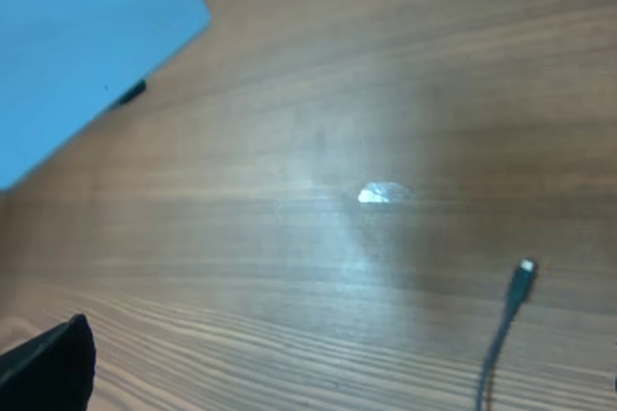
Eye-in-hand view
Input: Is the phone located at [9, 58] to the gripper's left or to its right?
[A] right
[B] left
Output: [B]
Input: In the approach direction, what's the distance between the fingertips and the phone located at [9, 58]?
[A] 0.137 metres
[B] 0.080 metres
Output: [A]
